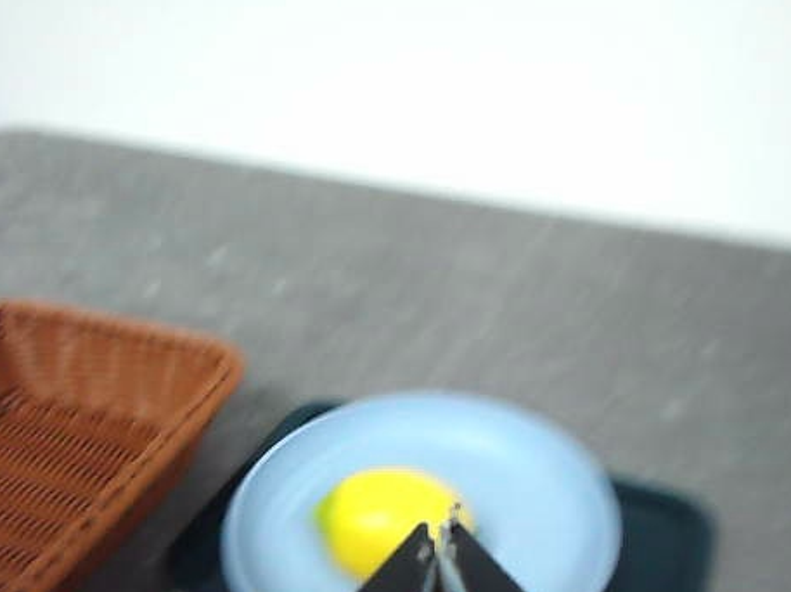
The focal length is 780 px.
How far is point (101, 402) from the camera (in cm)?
48.7
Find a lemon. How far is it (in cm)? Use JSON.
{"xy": [372, 511], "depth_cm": 36.2}
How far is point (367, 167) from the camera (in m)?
0.805
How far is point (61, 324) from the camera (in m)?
0.479
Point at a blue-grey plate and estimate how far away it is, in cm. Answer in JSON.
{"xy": [537, 494], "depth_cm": 43.2}
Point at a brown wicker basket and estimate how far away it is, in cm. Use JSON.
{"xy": [33, 428], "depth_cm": 47.6}
